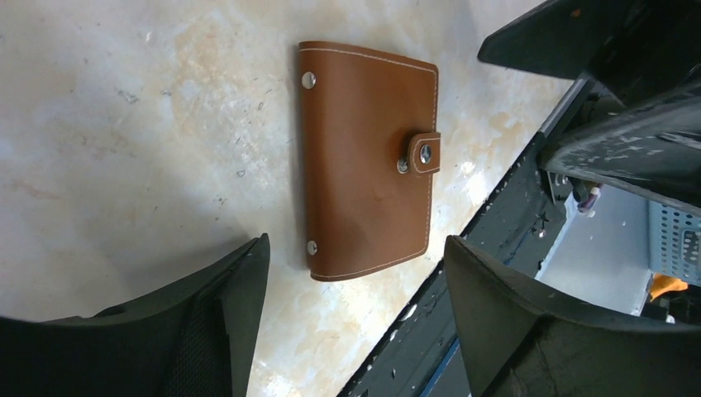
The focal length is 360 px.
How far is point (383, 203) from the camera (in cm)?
17.9
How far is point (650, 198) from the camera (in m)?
0.140
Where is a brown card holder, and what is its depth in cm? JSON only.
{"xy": [369, 90], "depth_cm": 16.4}
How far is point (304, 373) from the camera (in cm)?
18.2
